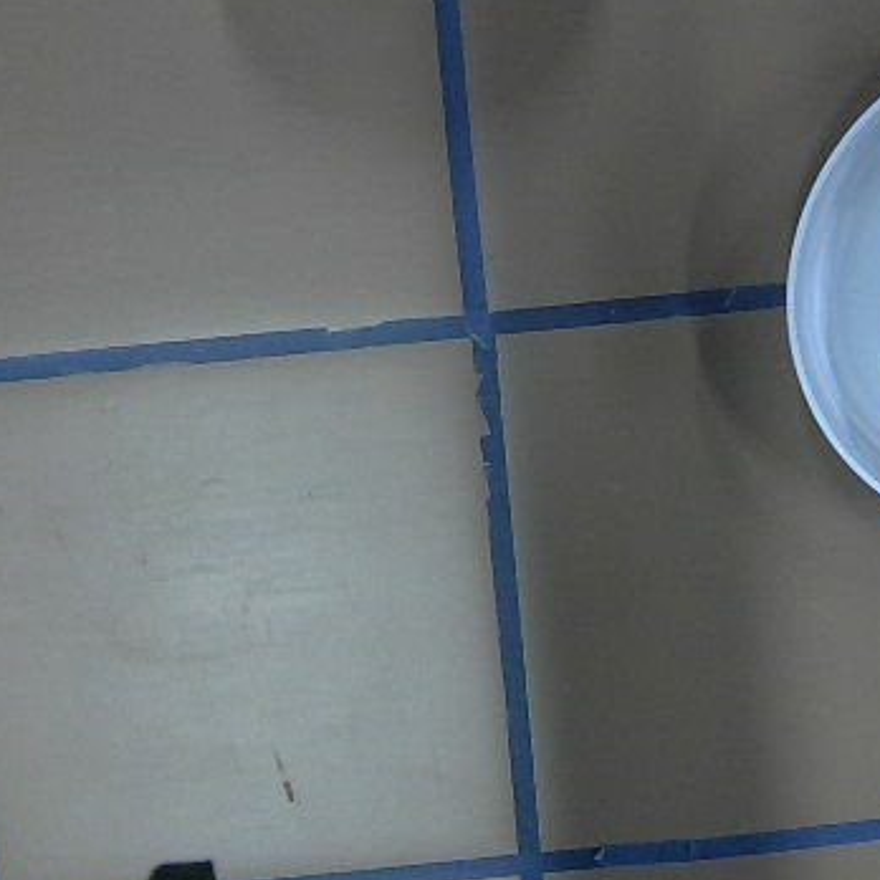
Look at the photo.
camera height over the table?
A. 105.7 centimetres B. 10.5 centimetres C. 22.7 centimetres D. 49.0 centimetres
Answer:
D.
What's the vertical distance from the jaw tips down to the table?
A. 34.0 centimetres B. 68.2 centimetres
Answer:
A.
